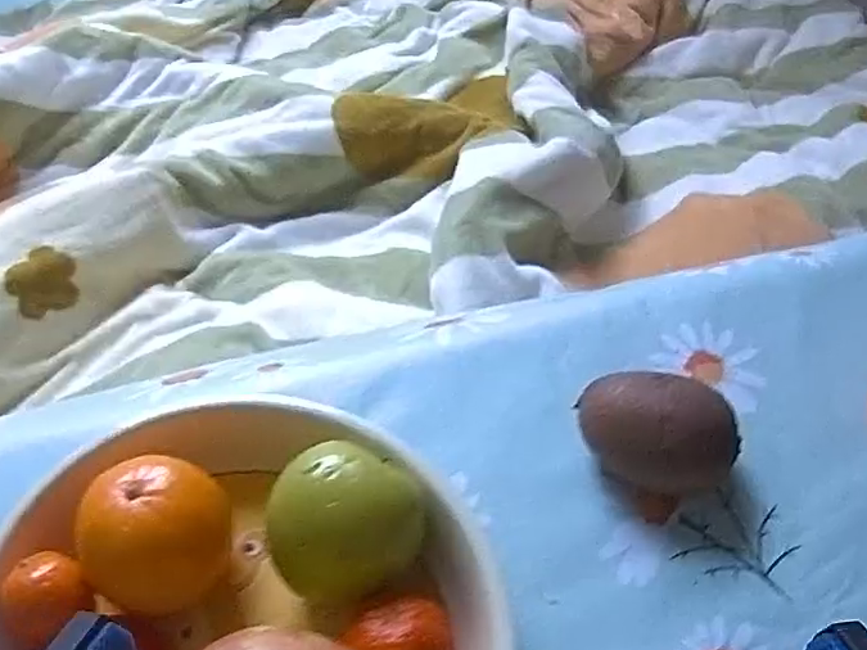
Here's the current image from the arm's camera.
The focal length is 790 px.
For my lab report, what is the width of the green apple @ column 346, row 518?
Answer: 5.3cm
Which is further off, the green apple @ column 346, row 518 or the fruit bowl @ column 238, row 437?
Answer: the fruit bowl
